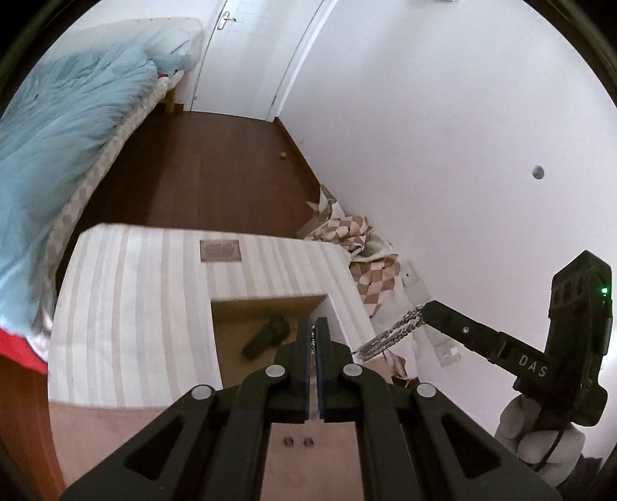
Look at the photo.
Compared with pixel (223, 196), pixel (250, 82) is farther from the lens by 510mm.
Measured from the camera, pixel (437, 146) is 738mm away.
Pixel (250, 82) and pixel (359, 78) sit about 1206mm from each other.
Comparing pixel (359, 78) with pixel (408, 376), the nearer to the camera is pixel (408, 376).
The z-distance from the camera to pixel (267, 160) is 1573mm.
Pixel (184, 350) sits 277mm from the camera.
